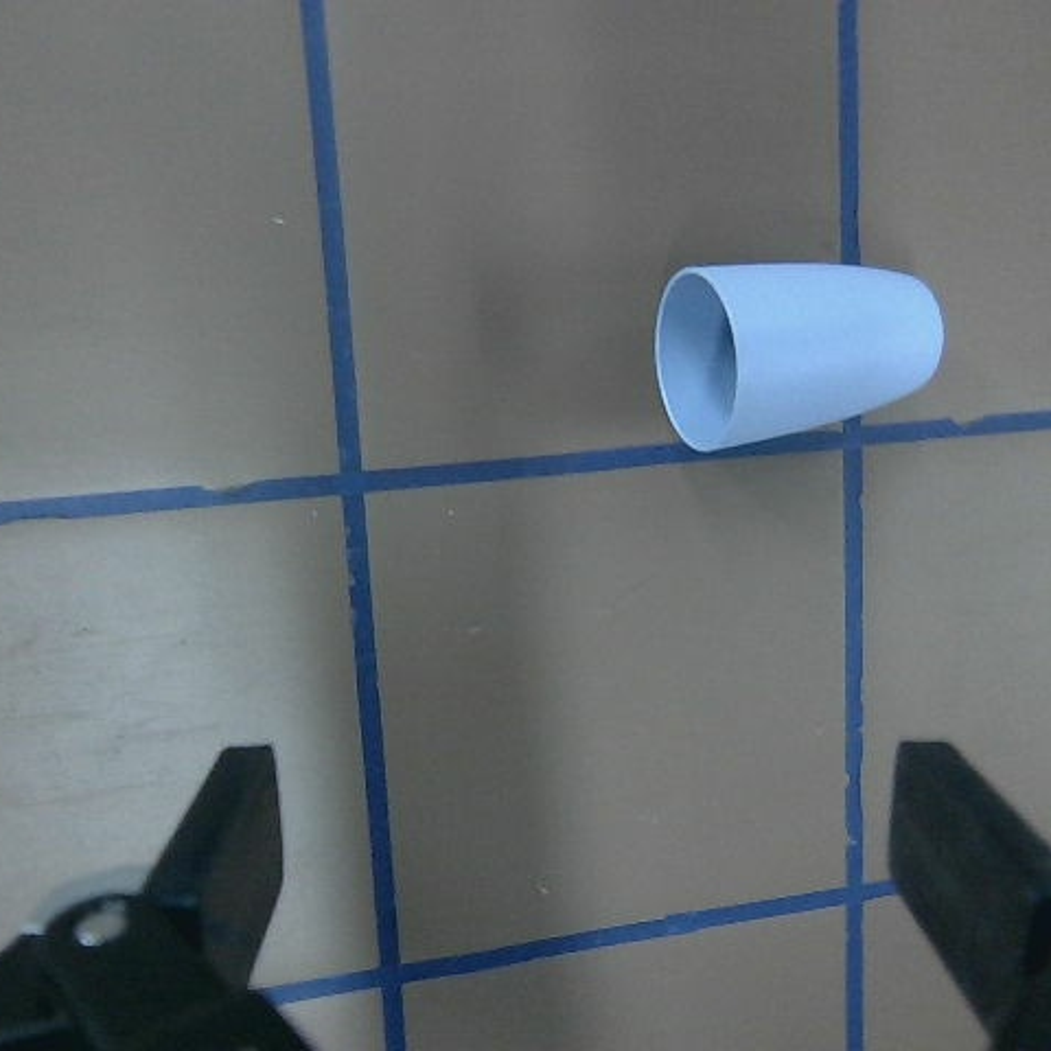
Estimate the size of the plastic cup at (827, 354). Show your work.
Real span ≈ 12.0 cm
Opposite edges: (658, 359), (940, 352)
Apparent span = √((940 - 658)² + (359 - 352)²) = 282 px
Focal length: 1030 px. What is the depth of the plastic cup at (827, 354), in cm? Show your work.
Distance = focal length × real span / apparent span = 1030 × 12.0 / 282 = 43.8 cm
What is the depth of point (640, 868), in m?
0.510
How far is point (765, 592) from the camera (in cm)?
50.2
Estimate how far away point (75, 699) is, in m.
0.450
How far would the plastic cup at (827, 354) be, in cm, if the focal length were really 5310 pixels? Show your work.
Distance = focal length × real span / apparent span = 5310 × 12.0 / 282 = 226.0 cm
